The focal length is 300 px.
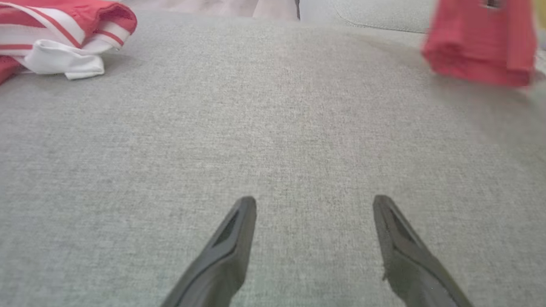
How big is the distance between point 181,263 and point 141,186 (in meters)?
0.051

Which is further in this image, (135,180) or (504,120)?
(504,120)

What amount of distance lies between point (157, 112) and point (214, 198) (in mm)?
85

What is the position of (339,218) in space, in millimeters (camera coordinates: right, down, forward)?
(34, 33, 145)

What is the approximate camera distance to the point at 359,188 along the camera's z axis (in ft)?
0.519

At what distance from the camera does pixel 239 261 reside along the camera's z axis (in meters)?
0.081

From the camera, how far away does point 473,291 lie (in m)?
0.117

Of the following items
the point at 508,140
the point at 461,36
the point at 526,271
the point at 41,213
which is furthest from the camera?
the point at 461,36

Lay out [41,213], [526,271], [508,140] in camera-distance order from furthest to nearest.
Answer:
[508,140]
[41,213]
[526,271]

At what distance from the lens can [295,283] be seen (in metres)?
0.123

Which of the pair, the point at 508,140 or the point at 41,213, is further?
the point at 508,140

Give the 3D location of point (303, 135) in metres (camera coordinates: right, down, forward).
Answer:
(0.020, -0.011, 0.189)

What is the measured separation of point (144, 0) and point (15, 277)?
2031 millimetres

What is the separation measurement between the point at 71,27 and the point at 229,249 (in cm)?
23.2

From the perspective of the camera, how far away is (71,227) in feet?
0.470

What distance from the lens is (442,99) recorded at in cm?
22.5

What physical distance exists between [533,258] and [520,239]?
11 millimetres

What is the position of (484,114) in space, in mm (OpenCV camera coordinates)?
(162, -31, 211)

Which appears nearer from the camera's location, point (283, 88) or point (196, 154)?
point (196, 154)

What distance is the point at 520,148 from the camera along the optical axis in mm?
182

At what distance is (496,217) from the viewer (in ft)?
0.472

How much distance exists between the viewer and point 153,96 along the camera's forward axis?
22.0 cm

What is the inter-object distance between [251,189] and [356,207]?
0.056 m
